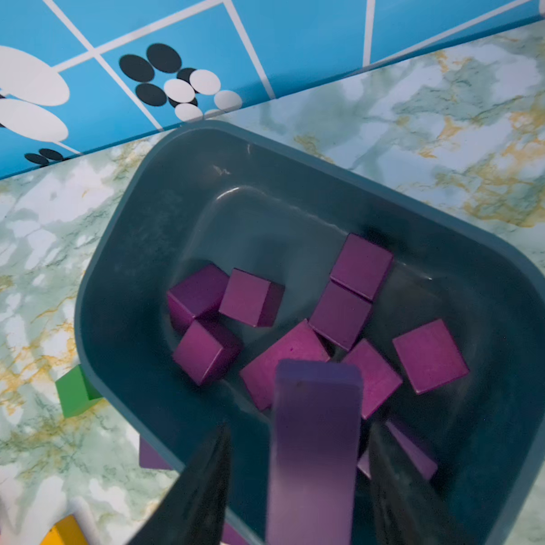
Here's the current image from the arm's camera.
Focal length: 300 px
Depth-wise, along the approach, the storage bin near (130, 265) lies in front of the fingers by 5.1 inches.
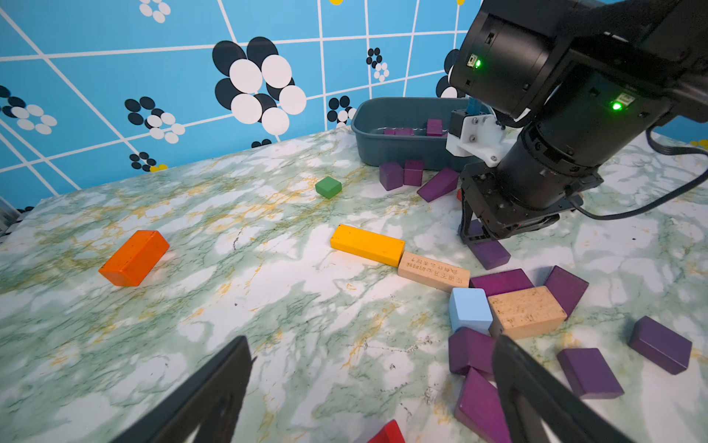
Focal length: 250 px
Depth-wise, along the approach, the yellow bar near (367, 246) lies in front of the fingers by 7.5 inches.
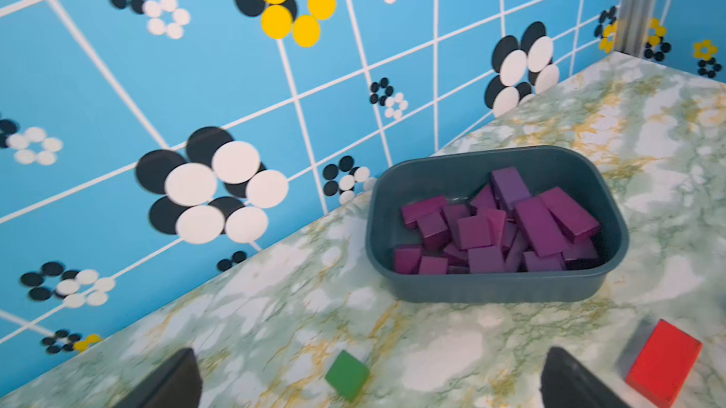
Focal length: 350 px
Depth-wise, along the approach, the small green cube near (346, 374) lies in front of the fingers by 5.9 inches.
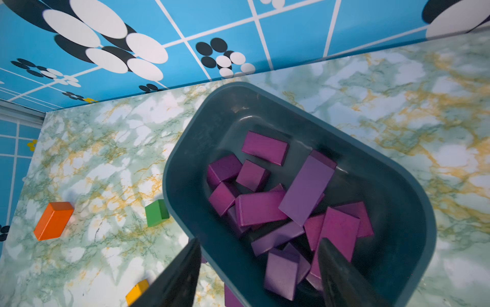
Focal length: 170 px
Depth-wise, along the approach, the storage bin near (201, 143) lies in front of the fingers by 5.9 inches.
